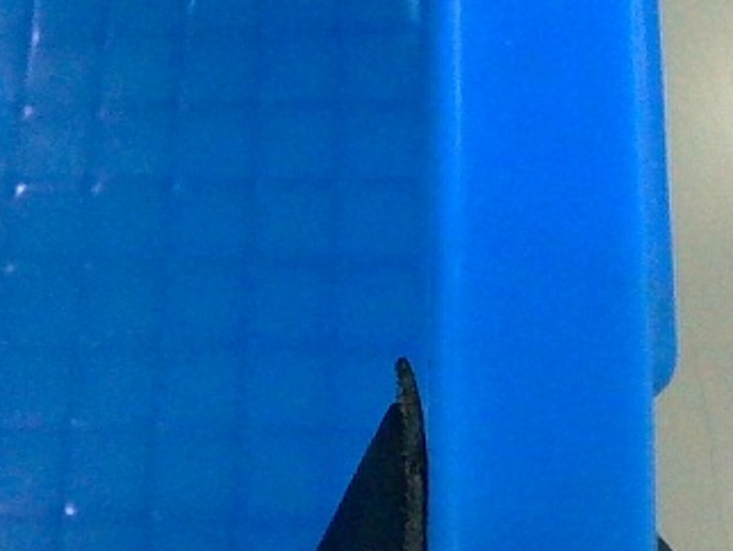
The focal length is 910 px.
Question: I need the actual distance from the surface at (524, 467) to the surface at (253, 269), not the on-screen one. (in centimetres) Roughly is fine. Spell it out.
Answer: seventeen centimetres

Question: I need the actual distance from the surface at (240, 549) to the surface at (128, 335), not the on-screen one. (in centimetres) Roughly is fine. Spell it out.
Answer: six centimetres

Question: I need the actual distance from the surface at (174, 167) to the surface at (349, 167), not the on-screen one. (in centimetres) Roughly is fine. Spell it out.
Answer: five centimetres

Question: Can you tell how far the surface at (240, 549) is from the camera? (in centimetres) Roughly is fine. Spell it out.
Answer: twenty-two centimetres

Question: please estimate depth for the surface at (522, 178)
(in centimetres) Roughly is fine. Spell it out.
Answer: seven centimetres

